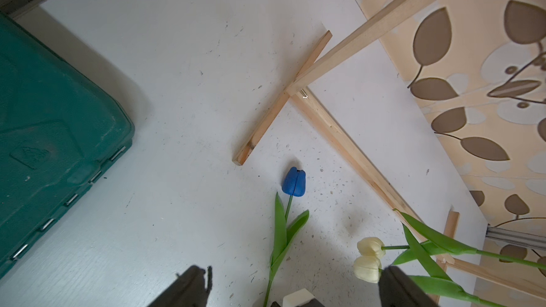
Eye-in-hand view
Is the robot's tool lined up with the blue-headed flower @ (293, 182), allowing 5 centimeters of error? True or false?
false
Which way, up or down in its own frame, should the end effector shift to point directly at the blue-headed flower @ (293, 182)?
Down.
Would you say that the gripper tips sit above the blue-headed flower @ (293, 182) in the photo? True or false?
False.
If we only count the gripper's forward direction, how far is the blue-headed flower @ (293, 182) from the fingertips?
Approx. 7.9 inches.
